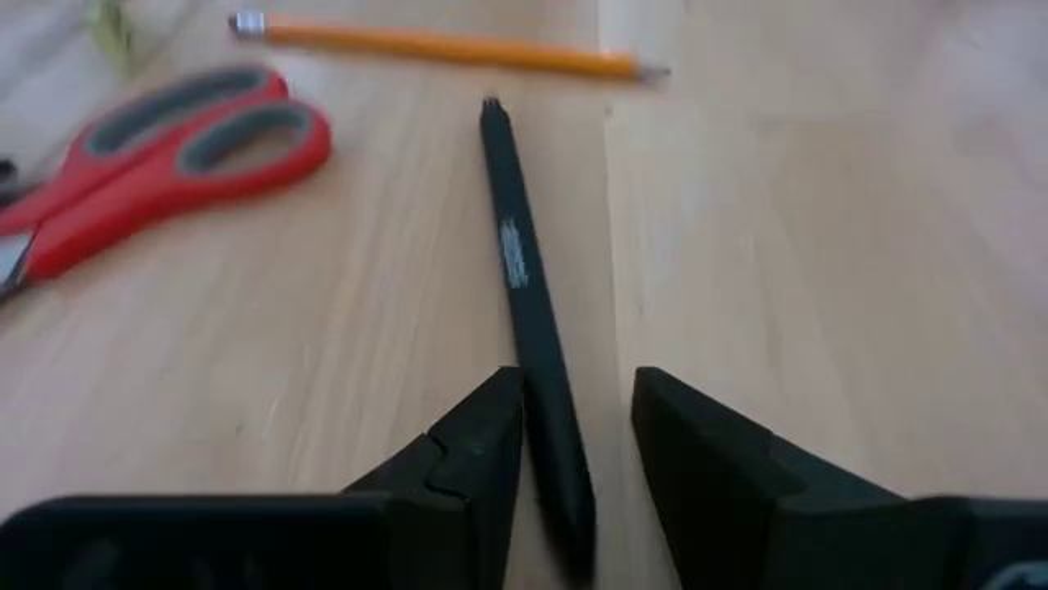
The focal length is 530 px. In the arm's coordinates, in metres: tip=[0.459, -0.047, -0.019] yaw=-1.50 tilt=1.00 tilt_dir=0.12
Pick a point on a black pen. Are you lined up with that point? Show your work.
Black pen: pixel (554, 436)
Where the gripper would land if lowered straight down: (577, 388)
Offset right in the image ≈ -0.005 m
Offset up in the image ≈ -0.017 m
Image right, in the arm's axes = (cos(yaw), sin(yaw)) = (cos(-1.50), sin(-1.50)) = (0.071, -0.997)
Image up, in the arm's axes = (-sin(yaw), cos(yaw)) = (0.997, 0.071)
Move = offset right · image right + offset up · image up = -0.005 · (0.071, -0.997) + (-0.017) · (0.997, 0.071) = (-0.017, 0.004) m
New position = tip + move = (0.459, -0.047) + (-0.017, 0.004) = (0.442, -0.043) m
Distance to move = √((-0.017)² + 0.004²) = 0.017 m
Lined up (within 0.02 m)? 0.017 < 0.02, so yes
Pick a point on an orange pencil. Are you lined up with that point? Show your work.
Orange pencil: pixel (274, 27)
Where the gripper would land if lowered straight down: (577, 388)
Offset right in the image ≈ -0.094 m
Offset up in the image ≈ 0.126 m
Image right, in the arm's axes = (cos(yaw), sin(yaw)) = (cos(-1.50), sin(-1.50)) = (0.071, -0.997)
Image up, in the arm's axes = (-sin(yaw), cos(yaw)) = (0.997, 0.071)
Move = offset right · image right + offset up · image up = -0.094 · (0.071, -0.997) + 0.126 · (0.997, 0.071) = (0.119, 0.103) m
New position = tip + move = (0.459, -0.047) + (0.119, 0.103) = (0.578, 0.056) m
Distance to move = √(0.119² + 0.103²) = 0.157 m
Lined up (within 0.02 m)? 0.157 ≥ 0.02, so no
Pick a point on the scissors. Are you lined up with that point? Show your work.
Scissors: pixel (136, 177)
Where the gripper would land if lowered straight down: (577, 388)
Offset right in the image ≈ -0.106 m
Offset up in the image ≈ 0.050 m
Image right, in the arm's axes = (cos(yaw), sin(yaw)) = (cos(-1.50), sin(-1.50)) = (0.071, -0.997)
Image up, in the arm's axes = (-sin(yaw), cos(yaw)) = (0.997, 0.071)
Move = offset right · image right + offset up · image up = -0.106 · (0.071, -0.997) + 0.050 · (0.997, 0.071) = (0.042, 0.109) m
New position = tip + move = (0.459, -0.047) + (0.042, 0.109) = (0.501, 0.062) m
Distance to move = √(0.042² + 0.109²) = 0.117 m
Lined up (within 0.02 m)? 0.117 ≥ 0.02, so no
